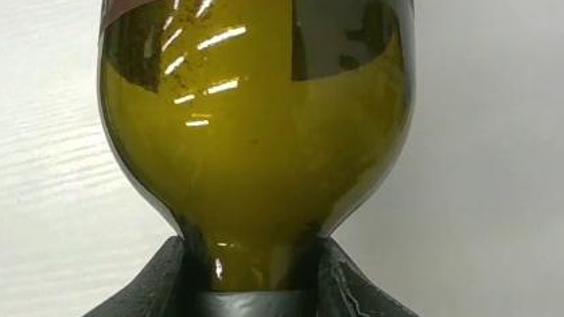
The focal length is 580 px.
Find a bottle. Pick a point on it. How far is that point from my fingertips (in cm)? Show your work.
Where the fingertips would meet: at (253, 247), depth ≈ 15.0 cm
Bottle: at (256, 16), depth ≈ 10.7 cm
Ahead = object depth - fingertip depth = 10.7 - 15.0 = -4.3 cm
Right of the fingertips ≈ 0.1 cm
Down from the fingertips ≈ -4.7 cm
Total distance = sqrt(ahead^2 + right^2 + down^2) = sqrt((-4.3)^2 + 0.1^2 + (-4.7)^2) = 6.4 cm
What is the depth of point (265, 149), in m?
0.109
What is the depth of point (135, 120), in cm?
11.6
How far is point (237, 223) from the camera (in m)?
0.115
